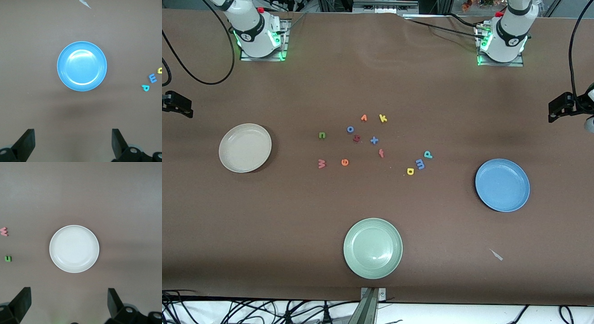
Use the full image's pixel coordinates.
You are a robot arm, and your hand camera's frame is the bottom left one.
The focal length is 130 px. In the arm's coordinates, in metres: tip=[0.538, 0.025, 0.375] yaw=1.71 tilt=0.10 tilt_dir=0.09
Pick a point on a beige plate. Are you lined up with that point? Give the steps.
Beige plate: at (74, 248)
Going straight down, the gripper lands at: (75, 238)
Gap right in the picture ≈ -0.008 m
Gap up in the picture ≈ -0.041 m
Picture right, in the arm's axes = (cos(yaw), sin(yaw)) = (cos(1.71), sin(1.71)) = (-0.139, 0.990)
Picture up, in the arm's axes = (-sin(yaw), cos(yaw)) = (-0.990, -0.139)
Move = gap right × picture right + gap up × picture up = -0.008 × (-0.139, 0.990) + (-0.041) × (-0.990, -0.139) = (0.042, -0.002) m
Goal = tip + move = (0.538, 0.025) + (0.042, -0.002) = (0.580, 0.023) m
Length of the move = √(0.042² + (-0.002)²) = 0.042 m
Lined up (within 0.02 m)? 0.042 ≥ 0.02, so no
